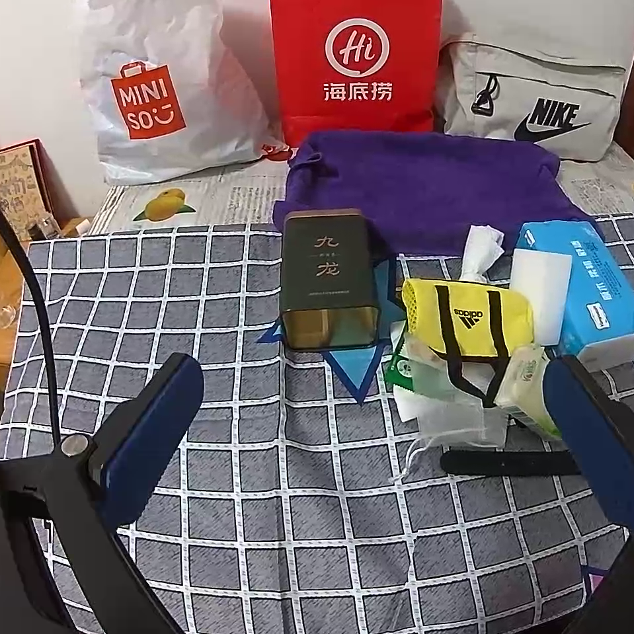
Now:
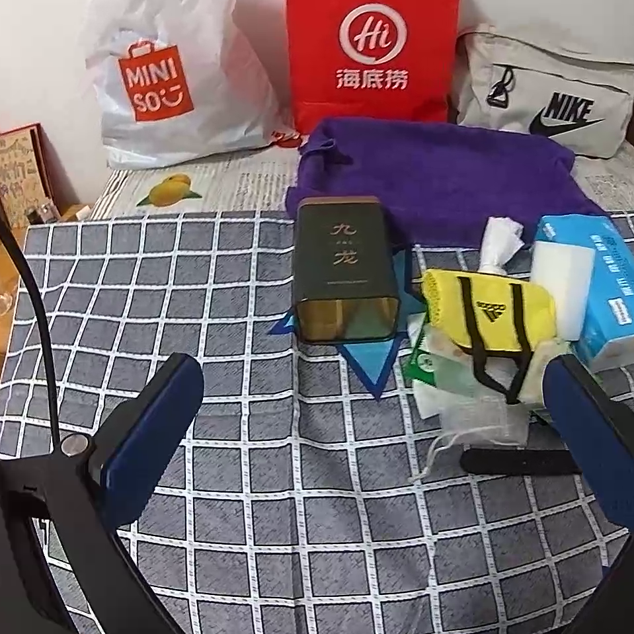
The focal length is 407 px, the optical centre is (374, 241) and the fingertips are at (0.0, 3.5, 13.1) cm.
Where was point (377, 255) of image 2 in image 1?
[358, 266]
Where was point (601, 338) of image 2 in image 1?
[578, 343]
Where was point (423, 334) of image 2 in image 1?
[402, 342]
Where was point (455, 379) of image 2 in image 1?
[432, 384]
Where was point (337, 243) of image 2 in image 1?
[320, 255]
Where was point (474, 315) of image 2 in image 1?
[451, 322]
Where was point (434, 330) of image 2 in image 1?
[412, 337]
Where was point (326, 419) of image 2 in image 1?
[312, 423]
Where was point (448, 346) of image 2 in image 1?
[426, 352]
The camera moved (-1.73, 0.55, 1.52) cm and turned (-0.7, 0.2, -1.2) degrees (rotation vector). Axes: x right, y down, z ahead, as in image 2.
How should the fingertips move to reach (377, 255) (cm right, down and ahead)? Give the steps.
Match in image 1: (358, 266)
Lens distortion: small
Corrected for the turn = (358, 266) rotated by (0.7, -0.2, 1.2) degrees = (356, 261)
Parallax in x = 356 - 377 = -21 px
Pixels from centre = 356 - 374 = -18 px
Depth = (focal length · move right - pixels from centre · move ahead) / parallax = (407 · (-1.73) - (-18) · 1.52) / (-21) = (-704.11 - (-27.36)) / (-21) = -676.75 / (-21) = 32.2 cm
Right of the camera = (x - centre x) · depth / focal length = (377 - 374) · 32.2 / 407 = 0.2 cm
Down from the camera = (y - centre y) · depth / focal length = (255 - 241) · 32.2 / 407 = 1.1 cm
Offset = (right, down, depth) - fingertips = (0.2, 1.1, 32.2) - (0.0, 3.5, 13.1) = (0.2, -2.4, 19.1) cm
Between the fingers? no
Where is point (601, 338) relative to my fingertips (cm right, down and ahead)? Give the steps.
Match in image 1: (578, 343)
Lens distortion: too large to triangulate
Depth by eye ≈ 28.7 cm
Right of the camera ≈ 18.5 cm
Down from the camera ≈ 7.9 cm
Offset = (right, down, depth) - fingertips = (18.5, 7.9, 28.7) - (0.0, 3.5, 13.1) = (18.5, 4.4, 15.6) cm
Between the fingers? no
